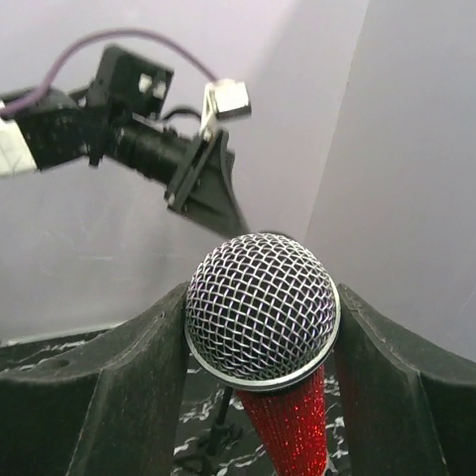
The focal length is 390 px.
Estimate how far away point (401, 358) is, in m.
0.079
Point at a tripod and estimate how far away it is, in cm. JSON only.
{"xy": [203, 455], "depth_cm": 59.0}
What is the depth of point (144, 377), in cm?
8.6
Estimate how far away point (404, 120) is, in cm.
66.0
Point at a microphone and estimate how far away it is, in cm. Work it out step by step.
Position in the image: (263, 299)
Edges: (191, 351), (326, 356)
Size in pixels = sqrt((326 - 191)**2 + (356 - 351)**2) = 135 px
Real size ~ 4.0 cm
Distance from the camera = focal length * real size / size in pixels = 390 * 4.0 / 135 = 11.6 cm
